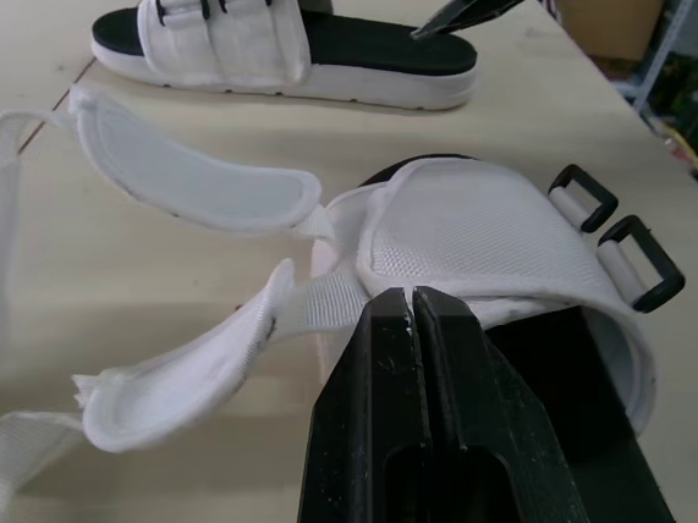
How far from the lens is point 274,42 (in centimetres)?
30.1

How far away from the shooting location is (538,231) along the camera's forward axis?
5.54 inches

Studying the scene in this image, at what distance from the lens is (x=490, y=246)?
13.3 cm

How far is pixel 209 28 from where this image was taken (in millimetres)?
298

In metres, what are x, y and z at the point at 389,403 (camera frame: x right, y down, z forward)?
(0.005, 0.018, 0.062)

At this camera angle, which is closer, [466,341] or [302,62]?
[466,341]

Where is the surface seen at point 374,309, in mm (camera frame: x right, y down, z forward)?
(4, 8, 81)

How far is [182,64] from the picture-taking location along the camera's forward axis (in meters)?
0.311

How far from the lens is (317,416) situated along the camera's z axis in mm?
64

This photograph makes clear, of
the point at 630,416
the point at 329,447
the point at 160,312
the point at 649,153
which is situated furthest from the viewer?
the point at 649,153

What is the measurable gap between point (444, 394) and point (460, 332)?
0.041ft

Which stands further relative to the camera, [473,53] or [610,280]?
[473,53]

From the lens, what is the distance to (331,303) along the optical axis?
4.73 inches

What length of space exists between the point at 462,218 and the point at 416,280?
0.035m

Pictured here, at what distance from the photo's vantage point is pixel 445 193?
0.158m

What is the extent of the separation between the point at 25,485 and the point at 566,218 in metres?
0.191

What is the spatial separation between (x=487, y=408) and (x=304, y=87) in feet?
0.966

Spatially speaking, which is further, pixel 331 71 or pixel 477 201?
pixel 331 71

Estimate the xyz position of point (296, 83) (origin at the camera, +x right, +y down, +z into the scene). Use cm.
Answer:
(-3.4, -11.6, 31.6)

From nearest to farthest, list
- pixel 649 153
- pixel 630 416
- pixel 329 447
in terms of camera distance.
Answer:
1. pixel 329 447
2. pixel 630 416
3. pixel 649 153

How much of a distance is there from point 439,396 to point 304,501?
0.85 inches

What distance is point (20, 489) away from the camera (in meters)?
0.147
